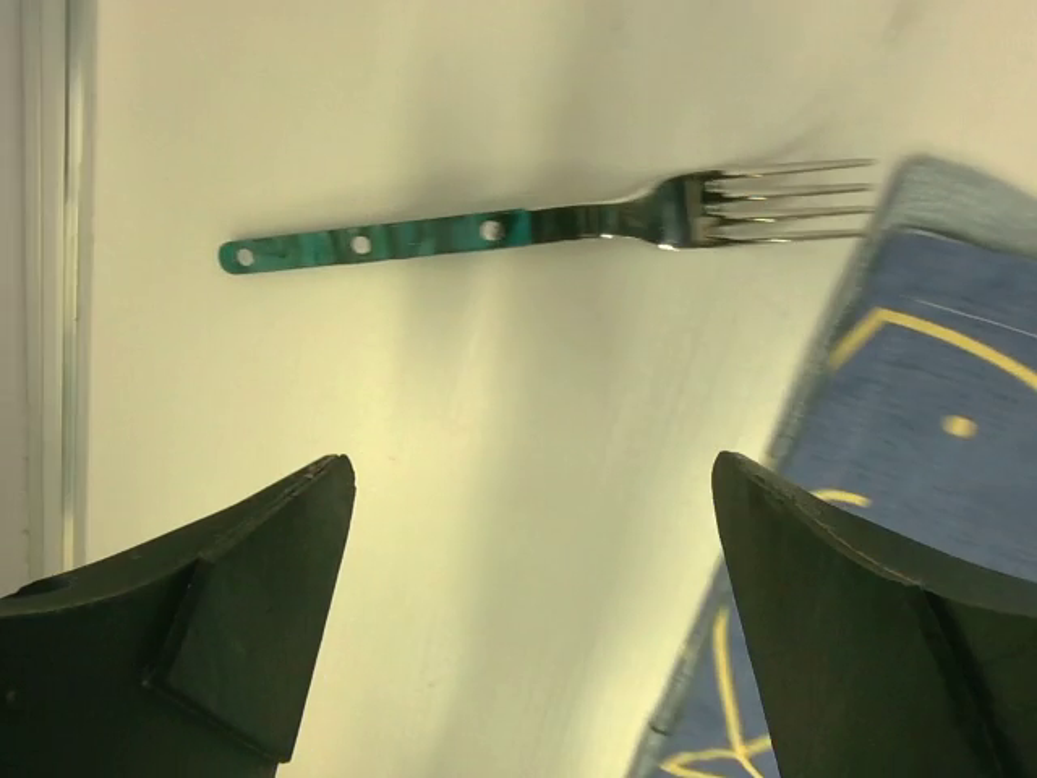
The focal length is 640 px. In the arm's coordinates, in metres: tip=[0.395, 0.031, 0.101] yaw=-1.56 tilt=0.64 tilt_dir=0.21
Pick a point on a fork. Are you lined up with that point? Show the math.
Fork: pixel (551, 227)
Spot straight below the gripper: (567, 388)
Gap right in the image ≈ -0.004 m
Gap up in the image ≈ 0.056 m
Image right, in the arm's axes = (cos(yaw), sin(yaw)) = (cos(-1.56), sin(-1.56)) = (0.011, -1.000)
Image up, in the arm's axes = (-sin(yaw), cos(yaw)) = (1.000, 0.011)
Move = gap right · image right + gap up · image up = -0.004 · (0.011, -1.000) + 0.056 · (1.000, 0.011) = (0.056, 0.005) m
Goal = tip + move = (0.395, 0.031) + (0.056, 0.005) = (0.451, 0.036) m
Length of the move = √(0.056² + 0.005²) = 0.056 m
Lined up (within 0.02 m)? 0.056 ≥ 0.02, so no
